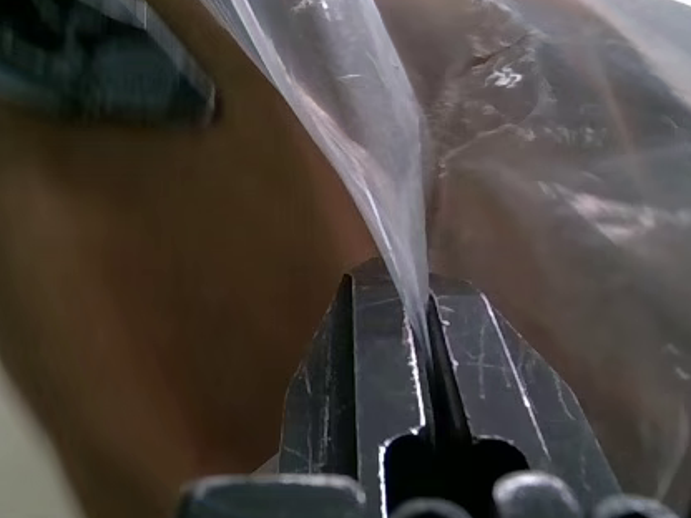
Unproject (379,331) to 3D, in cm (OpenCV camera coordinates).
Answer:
(0.4, 0.8, 7.6)

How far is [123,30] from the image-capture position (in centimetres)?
12.2

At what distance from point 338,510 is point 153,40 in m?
0.099

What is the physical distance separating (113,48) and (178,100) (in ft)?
0.053

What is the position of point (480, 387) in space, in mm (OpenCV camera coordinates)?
(14, 14, 68)

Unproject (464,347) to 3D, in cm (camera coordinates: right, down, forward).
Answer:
(1.3, 1.0, 7.4)

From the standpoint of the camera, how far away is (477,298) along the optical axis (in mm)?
83

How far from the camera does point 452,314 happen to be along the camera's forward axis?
79mm

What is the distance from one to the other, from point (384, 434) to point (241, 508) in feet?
0.048

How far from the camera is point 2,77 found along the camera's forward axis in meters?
0.111

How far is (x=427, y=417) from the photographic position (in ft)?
0.211

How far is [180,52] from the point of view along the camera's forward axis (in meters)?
0.123

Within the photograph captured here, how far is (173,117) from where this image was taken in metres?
0.119

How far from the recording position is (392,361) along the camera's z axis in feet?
0.233

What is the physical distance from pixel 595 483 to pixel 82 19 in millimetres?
111

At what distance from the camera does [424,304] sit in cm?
8.2
